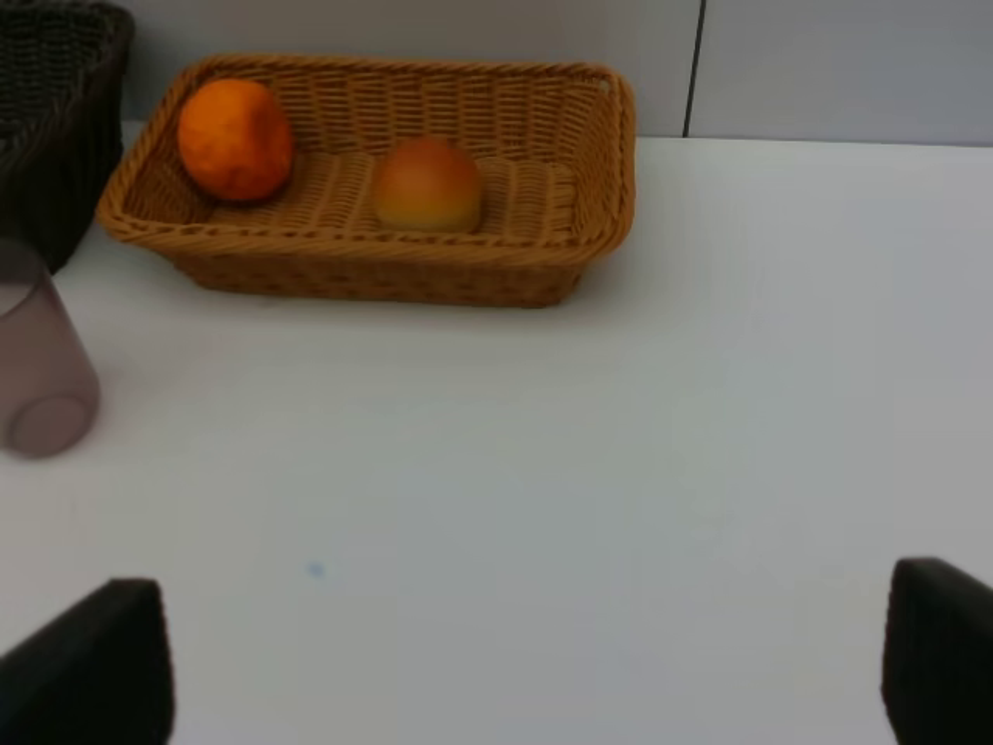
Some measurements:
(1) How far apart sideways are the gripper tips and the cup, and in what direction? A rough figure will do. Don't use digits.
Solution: left twenty-two centimetres
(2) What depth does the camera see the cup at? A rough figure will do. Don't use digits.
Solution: forty-six centimetres
